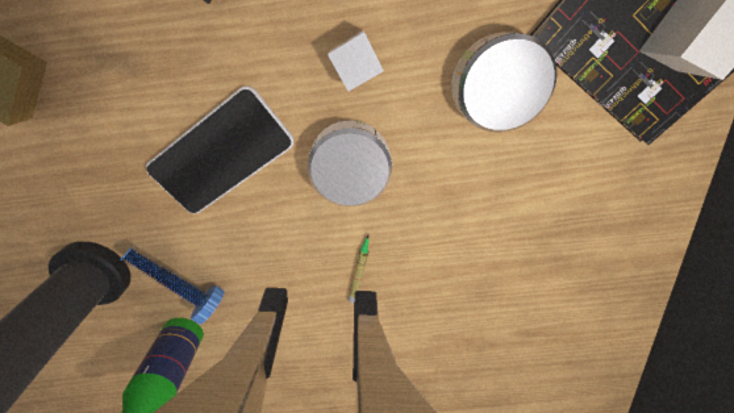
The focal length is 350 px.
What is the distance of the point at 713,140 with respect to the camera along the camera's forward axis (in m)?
0.377

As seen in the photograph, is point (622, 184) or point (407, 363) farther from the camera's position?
point (407, 363)

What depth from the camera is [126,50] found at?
0.314m

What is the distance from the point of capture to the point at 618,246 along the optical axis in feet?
1.452

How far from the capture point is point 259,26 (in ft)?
1.012

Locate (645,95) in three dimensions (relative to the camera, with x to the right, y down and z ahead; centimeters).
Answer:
(26.2, -10.5, 34.0)

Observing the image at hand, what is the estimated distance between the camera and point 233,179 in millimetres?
374

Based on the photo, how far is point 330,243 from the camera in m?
0.429

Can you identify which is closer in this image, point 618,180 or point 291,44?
point 291,44

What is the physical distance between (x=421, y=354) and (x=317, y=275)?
211 mm

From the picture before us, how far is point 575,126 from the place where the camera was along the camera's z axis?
0.365m

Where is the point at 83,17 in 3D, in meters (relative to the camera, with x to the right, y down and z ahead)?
(-0.257, -0.171, 0.299)

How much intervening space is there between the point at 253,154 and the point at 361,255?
17.3 cm

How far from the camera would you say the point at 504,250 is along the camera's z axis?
1.448 feet

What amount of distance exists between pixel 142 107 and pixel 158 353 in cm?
30.2

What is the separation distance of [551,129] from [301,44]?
265 millimetres

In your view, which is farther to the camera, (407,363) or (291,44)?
(407,363)
